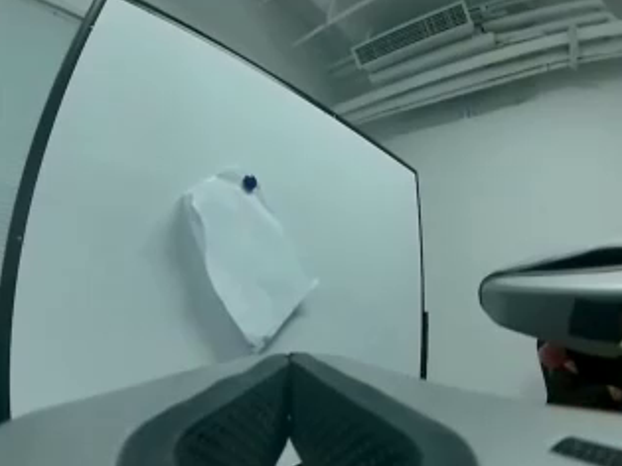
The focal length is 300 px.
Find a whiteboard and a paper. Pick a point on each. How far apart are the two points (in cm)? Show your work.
Whiteboard: pixel (109, 303), depth ≈ 36.3 cm
Paper: pixel (257, 277), depth ≈ 51.8 cm
Offset across the image ≈ 19.1 cm
Depth offset = 51.8 - 36.3 = 15.5 cm
Straight-line distance = sqrt(offset across the image^2 + depth offset^2) = sqrt(19.1^2 + 15.5^2) = 24.6 cm
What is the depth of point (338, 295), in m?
0.68
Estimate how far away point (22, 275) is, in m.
0.29
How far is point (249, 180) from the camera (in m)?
0.56
